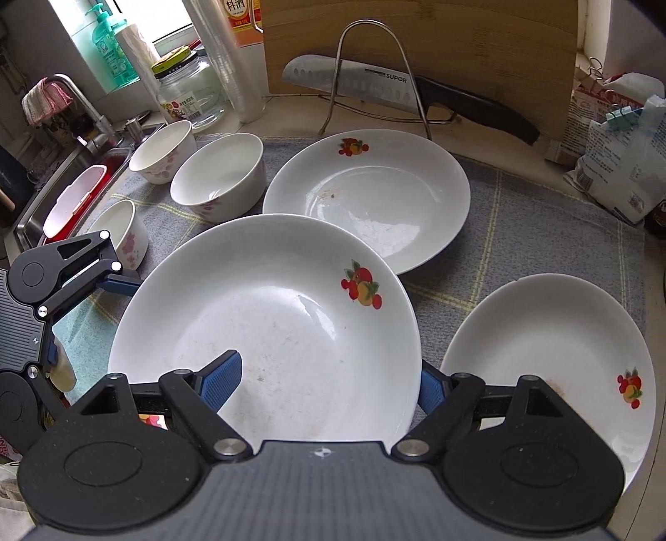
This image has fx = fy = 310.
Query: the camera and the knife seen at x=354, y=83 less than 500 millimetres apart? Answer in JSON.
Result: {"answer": true}
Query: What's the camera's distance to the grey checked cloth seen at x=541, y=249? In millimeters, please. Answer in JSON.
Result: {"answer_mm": 219}
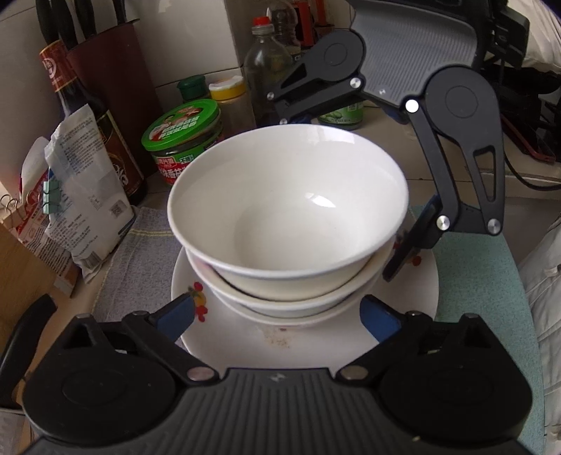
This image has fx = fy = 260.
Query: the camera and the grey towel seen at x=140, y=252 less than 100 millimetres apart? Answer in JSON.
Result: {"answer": false}
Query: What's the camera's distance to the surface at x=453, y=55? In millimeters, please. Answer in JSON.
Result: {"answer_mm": 87}
